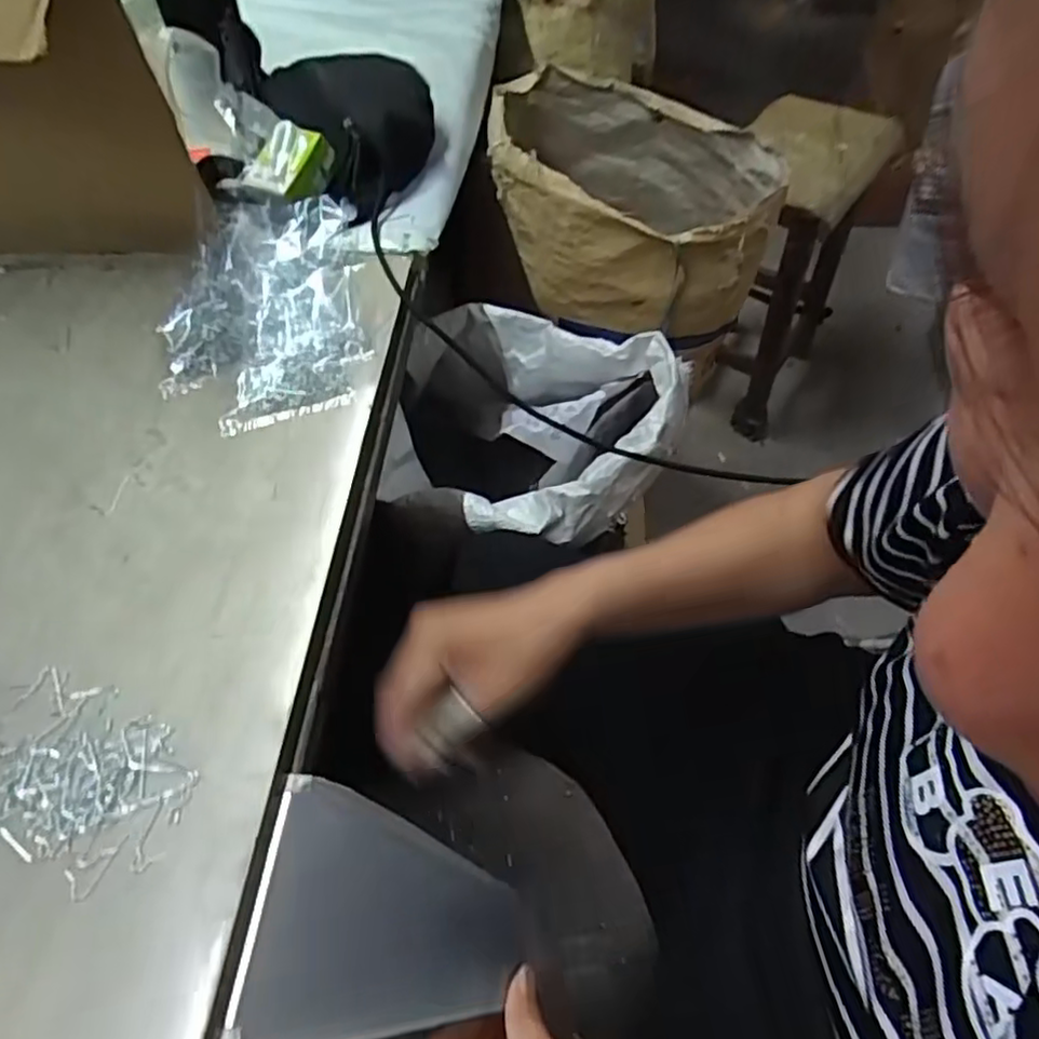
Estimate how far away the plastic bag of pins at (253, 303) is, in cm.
56.8
